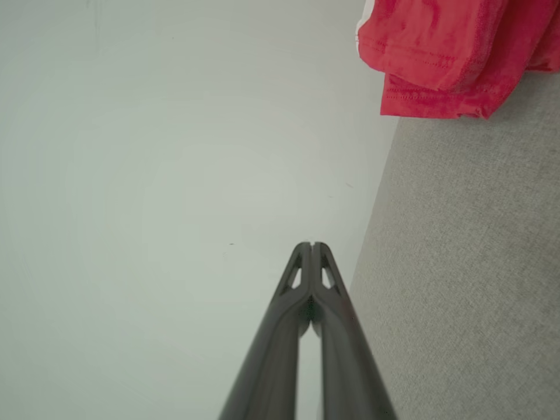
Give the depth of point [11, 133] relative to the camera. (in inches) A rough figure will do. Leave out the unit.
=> 26
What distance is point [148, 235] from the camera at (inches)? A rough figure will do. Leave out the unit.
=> 28
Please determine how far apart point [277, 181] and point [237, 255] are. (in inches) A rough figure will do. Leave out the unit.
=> 8
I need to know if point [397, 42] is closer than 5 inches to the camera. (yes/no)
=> No.
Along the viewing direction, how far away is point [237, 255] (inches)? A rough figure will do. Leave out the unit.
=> 28
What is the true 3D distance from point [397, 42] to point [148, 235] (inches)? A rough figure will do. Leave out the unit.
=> 26
